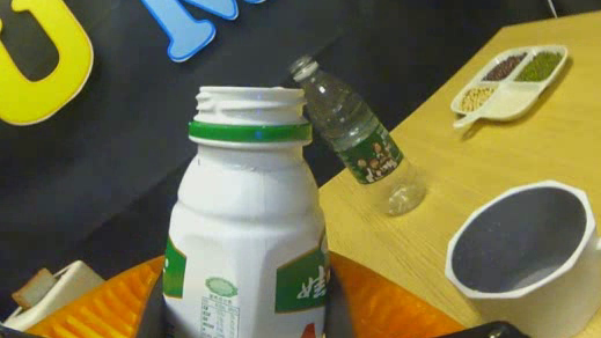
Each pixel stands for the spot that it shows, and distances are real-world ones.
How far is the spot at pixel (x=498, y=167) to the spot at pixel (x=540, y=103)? About 4.8 inches.
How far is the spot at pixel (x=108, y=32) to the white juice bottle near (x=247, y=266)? About 29.3 inches.
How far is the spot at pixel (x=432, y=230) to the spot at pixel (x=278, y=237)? About 10.8 inches.
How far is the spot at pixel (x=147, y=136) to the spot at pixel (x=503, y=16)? About 37.2 inches.
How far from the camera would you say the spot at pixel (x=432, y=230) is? About 13.3 inches.
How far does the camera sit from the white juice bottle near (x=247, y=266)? About 4.0 inches.
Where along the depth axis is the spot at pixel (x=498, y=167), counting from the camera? About 13.9 inches.
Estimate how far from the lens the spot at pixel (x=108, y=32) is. About 25.5 inches.
